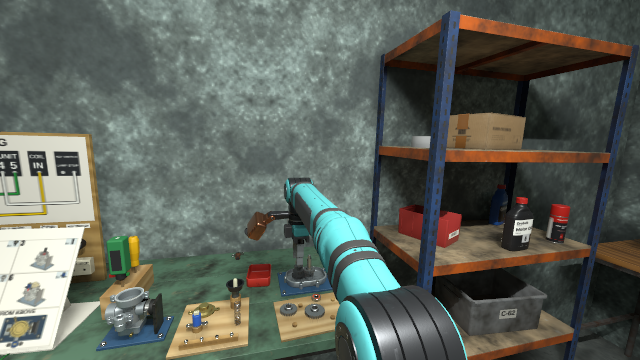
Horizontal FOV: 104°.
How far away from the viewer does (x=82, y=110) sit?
3.146ft

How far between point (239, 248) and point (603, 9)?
249.3cm

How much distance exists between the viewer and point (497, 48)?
41.27 inches

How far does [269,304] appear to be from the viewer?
822 millimetres

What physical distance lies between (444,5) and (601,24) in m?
1.118

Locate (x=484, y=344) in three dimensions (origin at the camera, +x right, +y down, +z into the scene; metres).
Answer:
(0.724, 0.724, 1.114)

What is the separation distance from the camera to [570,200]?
170.3 centimetres

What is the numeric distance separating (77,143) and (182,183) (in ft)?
1.160

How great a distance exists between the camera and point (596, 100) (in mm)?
1618

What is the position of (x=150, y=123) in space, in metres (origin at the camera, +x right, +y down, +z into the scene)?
(-0.684, -0.228, 1.021)

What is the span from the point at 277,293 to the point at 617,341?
8.416 ft

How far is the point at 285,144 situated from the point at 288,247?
0.505m

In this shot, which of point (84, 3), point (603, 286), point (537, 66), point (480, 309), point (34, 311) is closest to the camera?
point (34, 311)

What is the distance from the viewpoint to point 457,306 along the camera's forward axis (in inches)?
48.45

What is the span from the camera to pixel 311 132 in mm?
1191

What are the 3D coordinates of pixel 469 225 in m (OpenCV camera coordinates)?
(0.828, 0.252, 1.402)

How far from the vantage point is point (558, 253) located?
1086 millimetres

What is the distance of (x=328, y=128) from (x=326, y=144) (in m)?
0.076

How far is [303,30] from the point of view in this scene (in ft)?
3.645

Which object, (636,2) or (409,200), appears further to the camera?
(636,2)

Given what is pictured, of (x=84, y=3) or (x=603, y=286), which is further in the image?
(x=603, y=286)

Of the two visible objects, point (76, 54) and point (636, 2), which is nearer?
point (76, 54)

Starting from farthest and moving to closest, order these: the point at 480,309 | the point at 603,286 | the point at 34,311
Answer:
the point at 603,286, the point at 480,309, the point at 34,311
